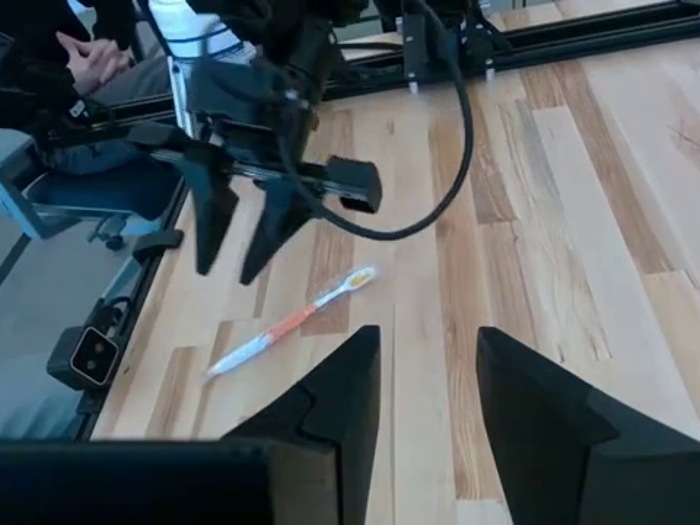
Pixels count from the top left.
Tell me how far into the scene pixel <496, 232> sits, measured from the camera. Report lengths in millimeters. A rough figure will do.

470 millimeters

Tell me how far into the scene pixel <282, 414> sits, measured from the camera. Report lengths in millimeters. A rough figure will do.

66 millimeters

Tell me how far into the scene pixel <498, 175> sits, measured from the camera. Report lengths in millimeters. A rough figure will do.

522 millimeters

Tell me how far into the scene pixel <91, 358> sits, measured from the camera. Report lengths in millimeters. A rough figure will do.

447 millimeters

